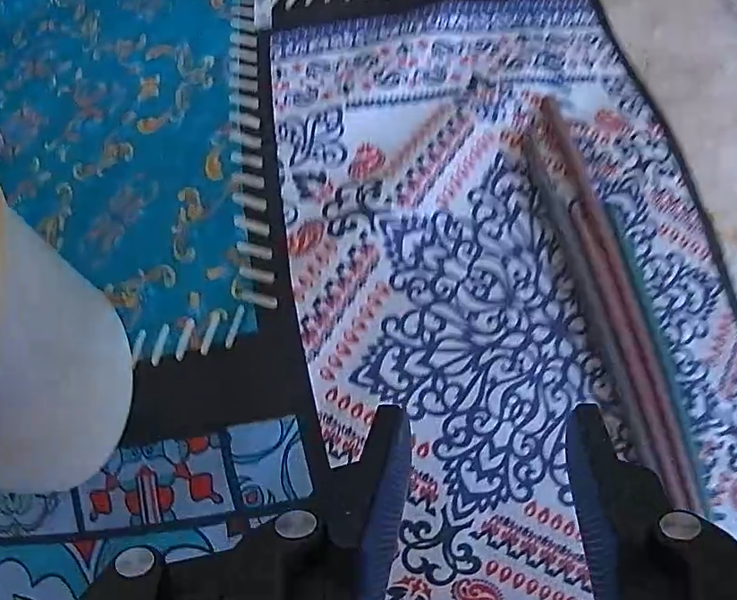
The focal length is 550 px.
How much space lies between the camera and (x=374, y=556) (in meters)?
0.081

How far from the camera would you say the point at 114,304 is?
19.7 centimetres

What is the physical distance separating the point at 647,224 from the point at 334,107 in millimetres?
138

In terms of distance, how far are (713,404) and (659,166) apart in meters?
0.103

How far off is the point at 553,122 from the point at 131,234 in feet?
0.589

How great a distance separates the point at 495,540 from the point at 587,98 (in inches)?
7.40

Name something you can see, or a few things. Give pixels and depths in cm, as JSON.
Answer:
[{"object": "patterned mat", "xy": [472, 289], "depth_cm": 19.4}]

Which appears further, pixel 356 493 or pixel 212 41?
pixel 212 41

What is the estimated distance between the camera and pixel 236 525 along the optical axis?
17.1 cm

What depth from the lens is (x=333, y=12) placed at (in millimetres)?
241

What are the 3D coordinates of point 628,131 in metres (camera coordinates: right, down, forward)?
(0.111, -0.074, 0.211)

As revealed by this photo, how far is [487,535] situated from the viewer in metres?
0.166

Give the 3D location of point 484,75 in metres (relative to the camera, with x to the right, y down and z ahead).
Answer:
(0.048, -0.099, 0.225)

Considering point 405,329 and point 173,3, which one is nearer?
point 405,329

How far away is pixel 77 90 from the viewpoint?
0.764 ft

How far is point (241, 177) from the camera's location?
0.692 feet

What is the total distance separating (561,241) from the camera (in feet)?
0.642
